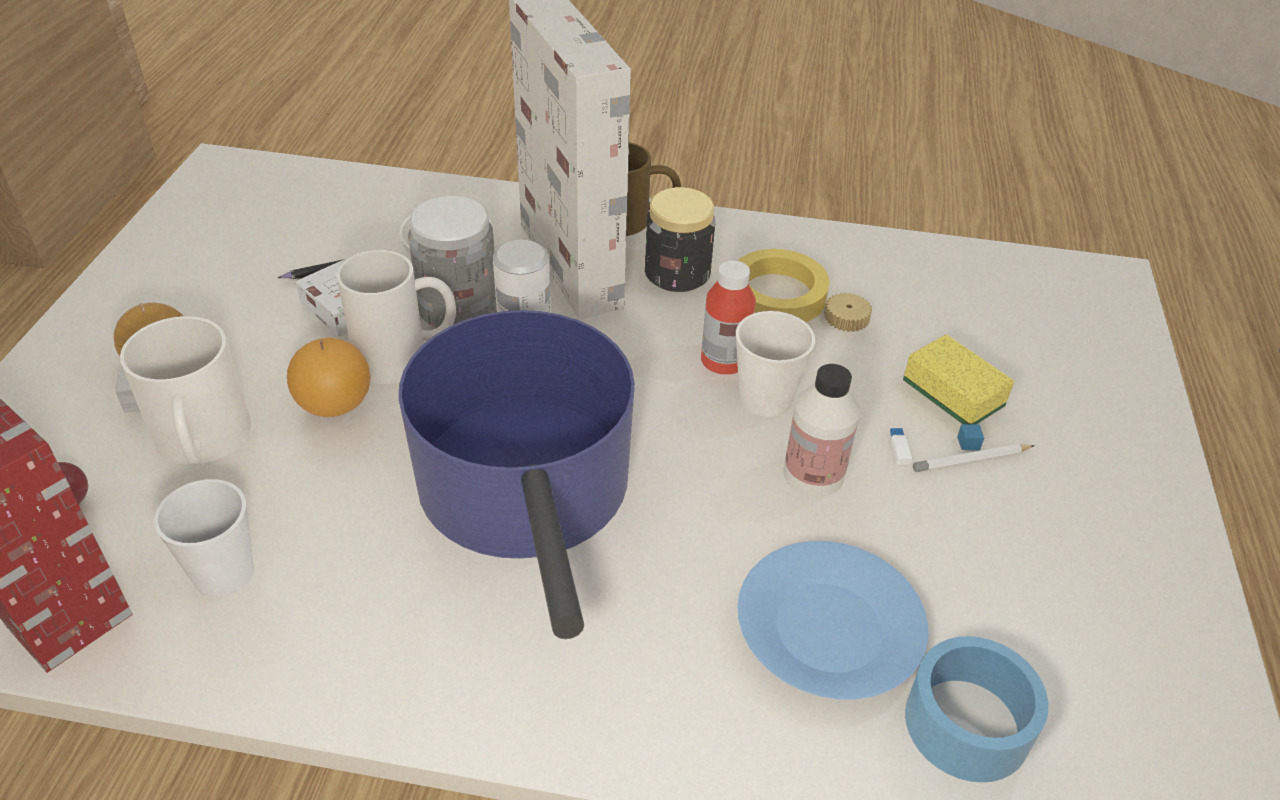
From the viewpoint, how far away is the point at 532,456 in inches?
39.85

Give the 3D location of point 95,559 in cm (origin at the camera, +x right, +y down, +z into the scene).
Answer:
(-41.2, 12.1, 81.9)

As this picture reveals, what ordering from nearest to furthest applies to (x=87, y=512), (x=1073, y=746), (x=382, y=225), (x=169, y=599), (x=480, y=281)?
(x=1073, y=746) → (x=169, y=599) → (x=87, y=512) → (x=480, y=281) → (x=382, y=225)

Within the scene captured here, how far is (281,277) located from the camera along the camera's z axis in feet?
3.92

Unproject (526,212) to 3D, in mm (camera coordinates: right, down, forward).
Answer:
(-131, -217, 1251)

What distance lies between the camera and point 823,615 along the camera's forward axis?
89.2 centimetres

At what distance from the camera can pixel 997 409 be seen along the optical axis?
1.08 m

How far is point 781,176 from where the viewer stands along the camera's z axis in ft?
8.83

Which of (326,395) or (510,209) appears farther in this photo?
(510,209)

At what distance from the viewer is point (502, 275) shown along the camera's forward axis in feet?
3.33

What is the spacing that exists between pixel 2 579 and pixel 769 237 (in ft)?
2.83

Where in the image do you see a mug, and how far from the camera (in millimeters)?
(189, 399), 946 millimeters

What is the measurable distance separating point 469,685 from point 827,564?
314 millimetres

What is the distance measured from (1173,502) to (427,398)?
69.4 cm

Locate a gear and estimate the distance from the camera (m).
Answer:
[848,312], 1.165 m

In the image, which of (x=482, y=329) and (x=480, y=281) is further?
(x=480, y=281)

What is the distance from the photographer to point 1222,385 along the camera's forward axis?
217.3 centimetres

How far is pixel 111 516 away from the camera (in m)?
0.95

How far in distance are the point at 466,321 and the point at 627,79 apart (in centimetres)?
26.8
